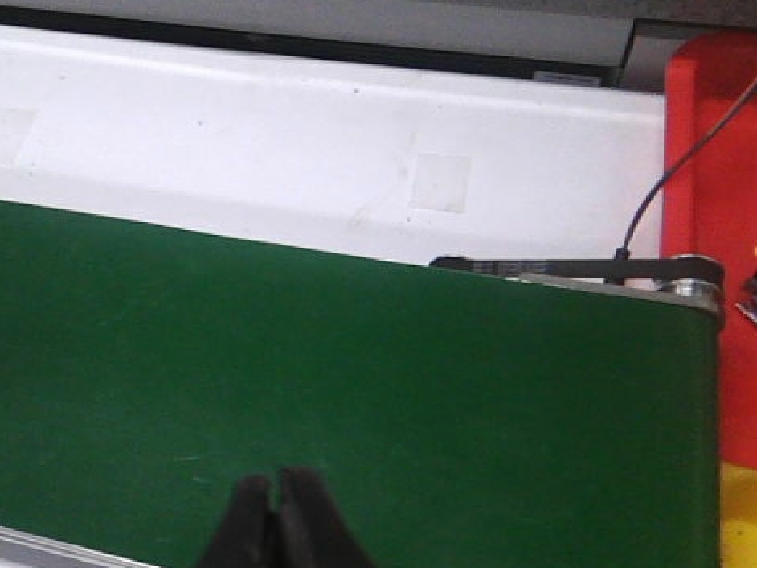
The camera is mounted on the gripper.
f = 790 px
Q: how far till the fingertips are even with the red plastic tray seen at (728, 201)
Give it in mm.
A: About 316 mm, forward only.
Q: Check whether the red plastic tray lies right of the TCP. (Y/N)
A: Y
